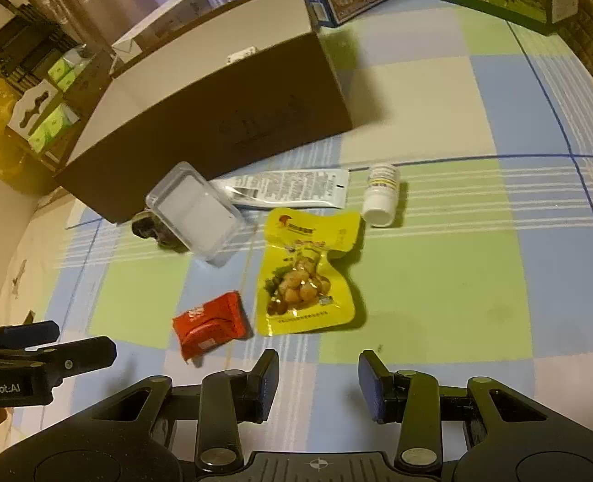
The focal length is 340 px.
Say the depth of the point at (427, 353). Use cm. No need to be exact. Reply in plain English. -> From the viewpoint of this photo, the point at (427, 353) is 20 cm away.
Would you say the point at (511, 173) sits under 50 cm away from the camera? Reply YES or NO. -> YES
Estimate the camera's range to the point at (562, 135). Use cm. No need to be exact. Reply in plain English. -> From the viewpoint of this photo, the point at (562, 135) is 24 cm away.
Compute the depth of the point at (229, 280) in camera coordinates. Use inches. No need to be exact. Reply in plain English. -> The camera sees the point at (229, 280) at a depth of 12 in.
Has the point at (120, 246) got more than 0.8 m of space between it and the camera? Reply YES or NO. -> NO
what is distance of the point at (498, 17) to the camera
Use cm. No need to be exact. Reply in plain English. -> Looking through the camera, the point at (498, 17) is about 35 cm away.
